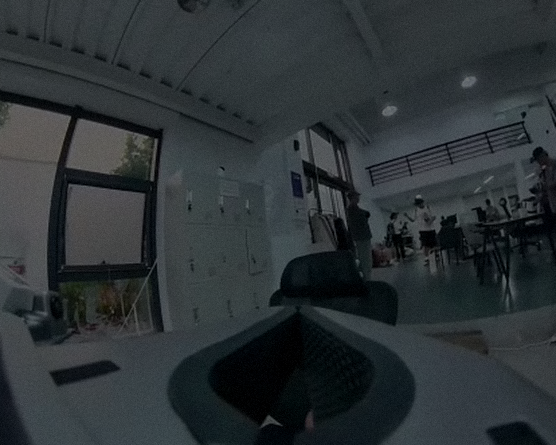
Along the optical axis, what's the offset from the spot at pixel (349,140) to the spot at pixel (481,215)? -1.92 meters, approximately.
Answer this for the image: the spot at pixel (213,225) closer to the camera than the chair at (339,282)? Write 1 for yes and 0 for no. 0
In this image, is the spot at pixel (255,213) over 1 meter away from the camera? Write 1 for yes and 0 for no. 1
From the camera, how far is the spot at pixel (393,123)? Maybe 4.36 meters.
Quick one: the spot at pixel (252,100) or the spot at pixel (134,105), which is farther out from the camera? Probably the spot at pixel (252,100).
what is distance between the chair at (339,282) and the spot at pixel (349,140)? Close to 5.34 meters.
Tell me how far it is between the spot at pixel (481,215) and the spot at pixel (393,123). I'd say 3.14 meters.
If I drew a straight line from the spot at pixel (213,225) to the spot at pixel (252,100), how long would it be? They're about 1.59 meters apart.
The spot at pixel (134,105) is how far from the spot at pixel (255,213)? I get 1.71 meters.
